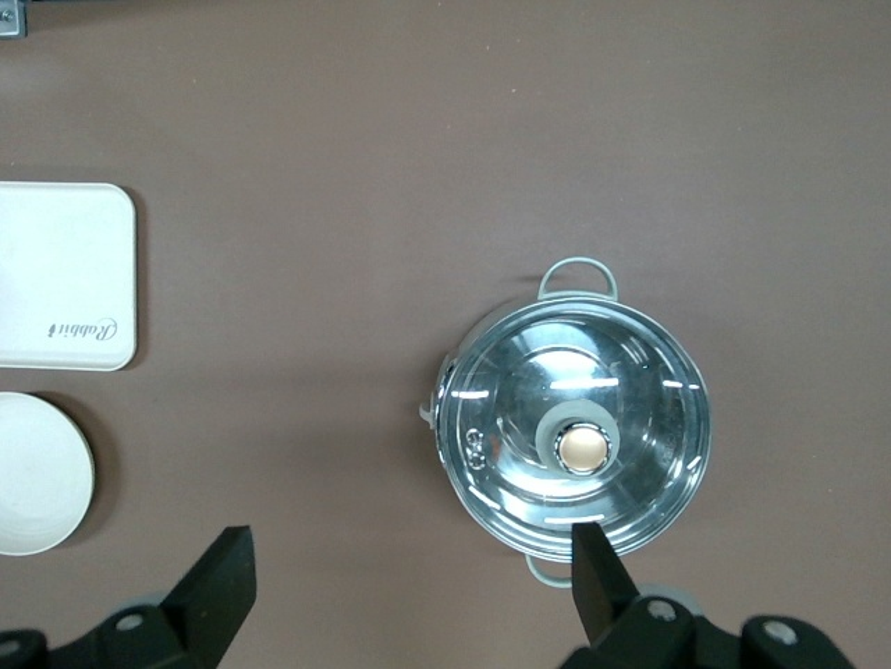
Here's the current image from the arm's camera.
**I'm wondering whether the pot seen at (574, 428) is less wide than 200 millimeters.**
No.

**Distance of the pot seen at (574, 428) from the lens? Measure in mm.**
439

